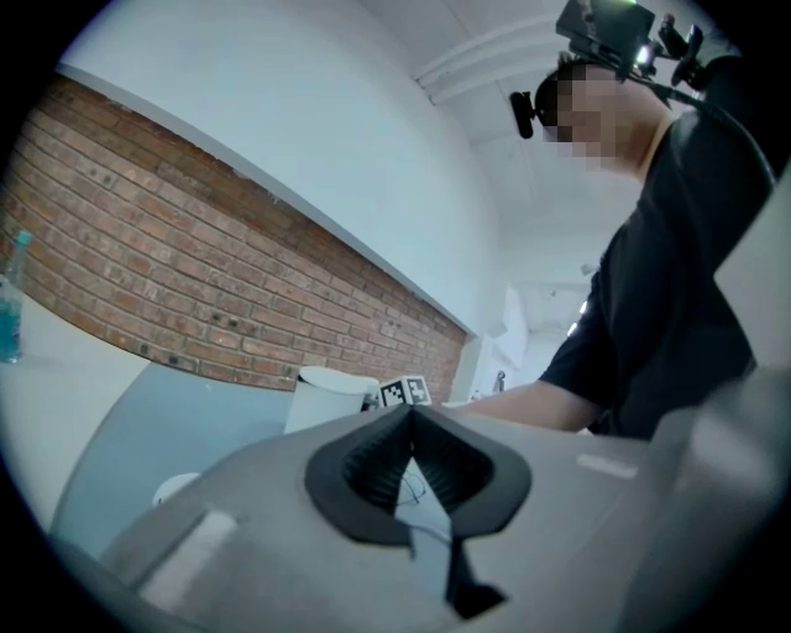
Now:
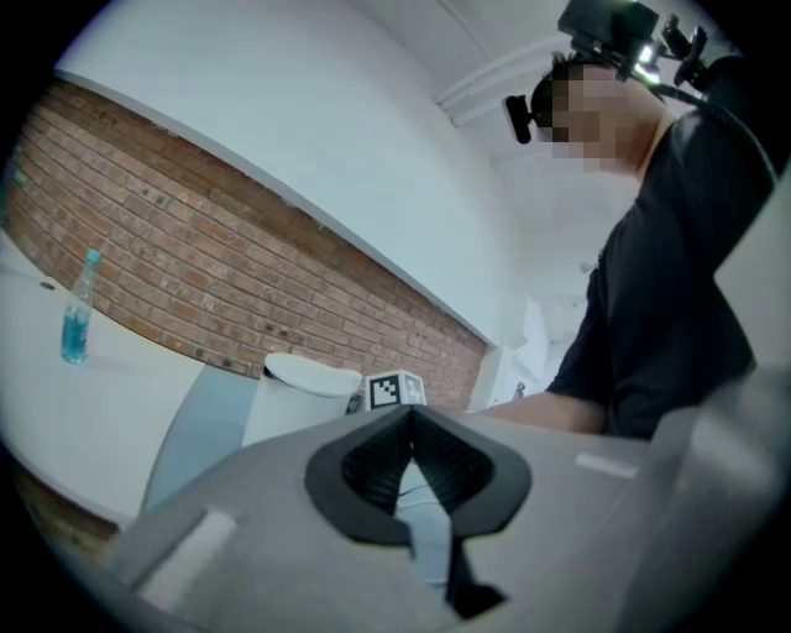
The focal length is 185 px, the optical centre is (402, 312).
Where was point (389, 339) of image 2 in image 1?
[359, 328]
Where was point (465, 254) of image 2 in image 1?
[441, 235]
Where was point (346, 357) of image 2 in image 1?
[308, 350]
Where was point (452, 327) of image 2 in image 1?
[430, 314]
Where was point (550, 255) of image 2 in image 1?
[530, 242]
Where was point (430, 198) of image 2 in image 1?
[403, 173]
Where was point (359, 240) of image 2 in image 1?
[317, 213]
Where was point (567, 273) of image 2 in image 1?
[549, 261]
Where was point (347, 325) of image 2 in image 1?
[308, 313]
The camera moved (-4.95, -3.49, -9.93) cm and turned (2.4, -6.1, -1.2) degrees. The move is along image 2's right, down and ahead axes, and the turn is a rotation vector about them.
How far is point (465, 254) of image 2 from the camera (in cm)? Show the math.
In image 1: (441, 235)
Lens distortion: small
With the camera's turn undone = (441, 235) rotated by (-2.4, 6.1, 1.2) degrees = (463, 243)
Parallax in y = 243 − 254 = -11 px
Pixels from centre = 243 − 312 = -69 px
Depth = (focal length × move down − pixels from centre × move ahead) / parallax = (185 × (-3.49) − (-69) × (-9.93)) / (-11) = (-645.65 − 685.17) / (-11) = -1330.82 / (-11) = 121.0 cm
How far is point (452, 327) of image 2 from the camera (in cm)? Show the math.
In image 1: (430, 314)
Lens distortion: small
With the camera's turn undone = (430, 314) rotated by (-2.4, 6.1, 1.2) degrees = (450, 323)
Parallax in y = 323 − 327 = -4 px, too small to triangulate
Estimated depth ≈ 141.5 cm
